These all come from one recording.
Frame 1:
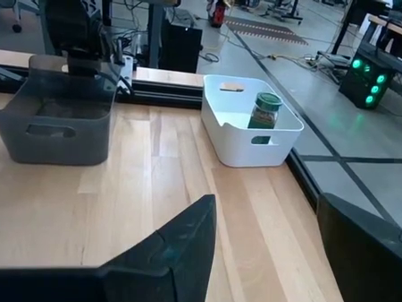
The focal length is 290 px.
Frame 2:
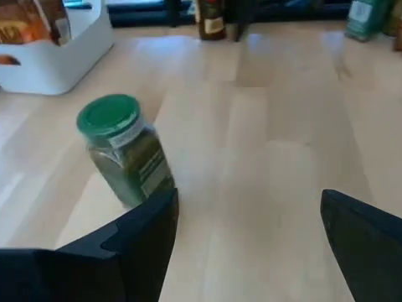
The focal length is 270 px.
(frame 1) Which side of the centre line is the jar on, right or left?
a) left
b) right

b

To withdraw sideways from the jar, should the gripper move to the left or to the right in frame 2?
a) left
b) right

b

